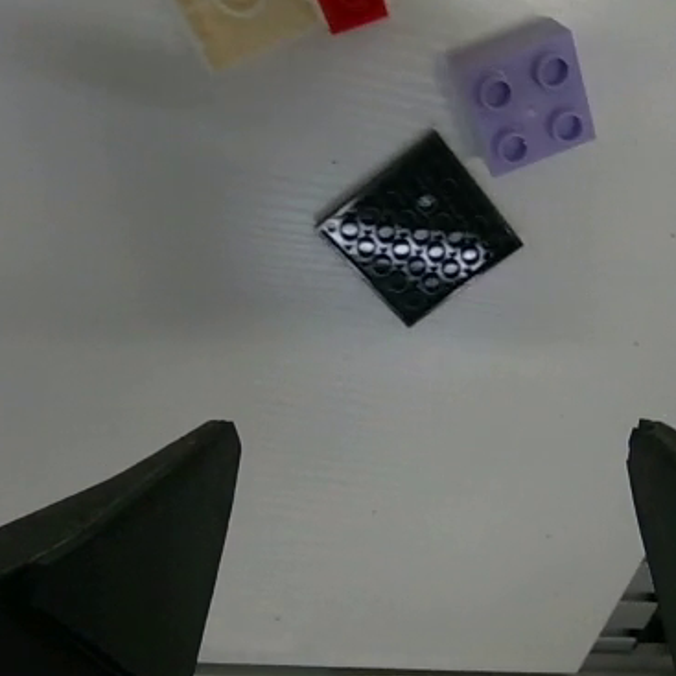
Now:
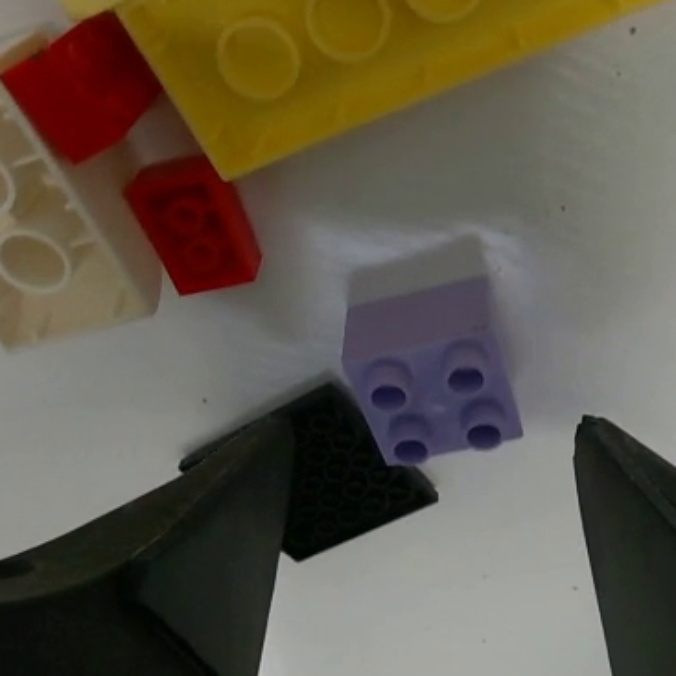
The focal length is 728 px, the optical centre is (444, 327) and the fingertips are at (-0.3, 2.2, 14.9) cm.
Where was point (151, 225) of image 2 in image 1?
out of view
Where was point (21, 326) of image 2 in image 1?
[224, 48]
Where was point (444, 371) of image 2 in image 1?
[538, 68]
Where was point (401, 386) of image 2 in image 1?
[506, 82]
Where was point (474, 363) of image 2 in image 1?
[561, 57]
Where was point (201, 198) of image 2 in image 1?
out of view
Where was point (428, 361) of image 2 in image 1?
[523, 66]
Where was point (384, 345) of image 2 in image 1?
[486, 59]
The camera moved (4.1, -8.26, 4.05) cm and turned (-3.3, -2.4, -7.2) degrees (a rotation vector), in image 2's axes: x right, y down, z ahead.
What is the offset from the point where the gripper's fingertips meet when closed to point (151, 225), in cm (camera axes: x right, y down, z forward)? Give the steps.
Same point in image 1: out of view, so can't triangulate
Estimated depth ≈ 13.2 cm
Right of the camera = (x − centre x) × depth ÷ focal length = (151 − 444) × 13.2 ÷ 728 = -5.3 cm
Down from the camera = (y − centre y) × depth ÷ focal length = (225 − 327) × 13.2 ÷ 728 = -1.8 cm
From the fingertips = (right, down, depth) − fingertips = (-5.3, -1.8, 13.2) − (-0.3, 2.2, 14.9) = (-5.0, -4.0, -1.7) cm
If I closed now, would that point be between the fingertips? no
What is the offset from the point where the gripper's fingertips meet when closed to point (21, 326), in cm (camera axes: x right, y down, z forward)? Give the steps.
Same point in image 1: (224, 48)
Lens distortion: small
Corrected for the turn = (224, 48) rotated by (3.3, 2.4, 7.2) degrees = (291, -22)
Parallax in y = -22 − 326 = -348 px
Pixels from centre = -22 − 327 = -349 px
Depth = (focal length × move down − pixels from centre × move ahead) ÷ parallax = (728 × (-8.26) − (-349) × 4.05) ÷ (-348) = (-6013.28 − (-1413.45)) ÷ (-348) = -4599.83 ÷ (-348) = 13.2 cm
Right of the camera = (x − centre x) × depth ÷ focal length = (21 − 444) × 13.2 ÷ 728 = -7.7 cm
Down from the camera = (y − centre y) × depth ÷ focal length = (326 − 327) × 13.2 ÷ 728 = 0.0 cm
From the fingertips = (right, down, depth) − fingertips = (-7.7, 0.0, 13.2) − (-0.3, 2.2, 14.9) = (-7.4, -2.2, -1.7) cm
If I closed now, would that point be between the fingertips? no
